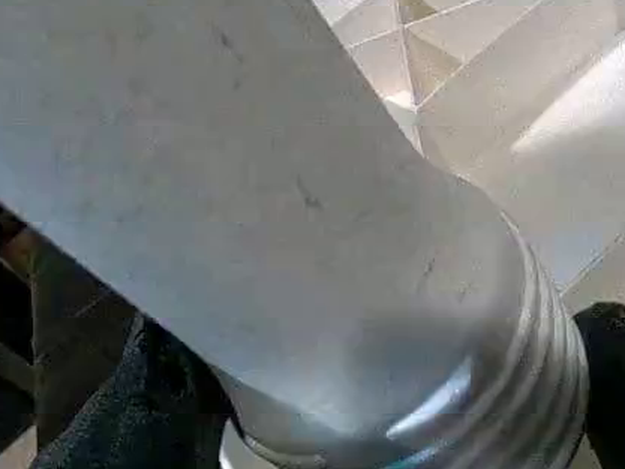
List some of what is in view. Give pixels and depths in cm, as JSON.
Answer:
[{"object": "threaded collar", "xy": [483, 405], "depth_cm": 7.2}]

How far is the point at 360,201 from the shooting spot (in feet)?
0.227

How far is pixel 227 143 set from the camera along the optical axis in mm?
63

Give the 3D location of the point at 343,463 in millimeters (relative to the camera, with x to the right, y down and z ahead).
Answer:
(4, 29, 74)

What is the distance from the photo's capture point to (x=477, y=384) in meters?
0.071

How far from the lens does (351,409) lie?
0.072 metres

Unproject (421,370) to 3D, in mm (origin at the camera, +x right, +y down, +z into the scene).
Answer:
(13, 17, 71)

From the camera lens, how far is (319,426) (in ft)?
0.242

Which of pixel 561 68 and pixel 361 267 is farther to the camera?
pixel 561 68

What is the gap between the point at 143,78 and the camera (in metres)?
0.059

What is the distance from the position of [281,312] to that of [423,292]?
0.017 meters

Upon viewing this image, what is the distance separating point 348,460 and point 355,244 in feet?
0.092

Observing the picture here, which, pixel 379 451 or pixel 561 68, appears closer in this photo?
pixel 379 451

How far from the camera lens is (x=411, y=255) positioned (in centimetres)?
7.1

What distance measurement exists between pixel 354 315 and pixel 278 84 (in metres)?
0.028

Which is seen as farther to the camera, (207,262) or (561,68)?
(561,68)

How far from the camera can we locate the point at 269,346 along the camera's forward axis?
2.83 inches

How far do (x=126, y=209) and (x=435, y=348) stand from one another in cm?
3.9
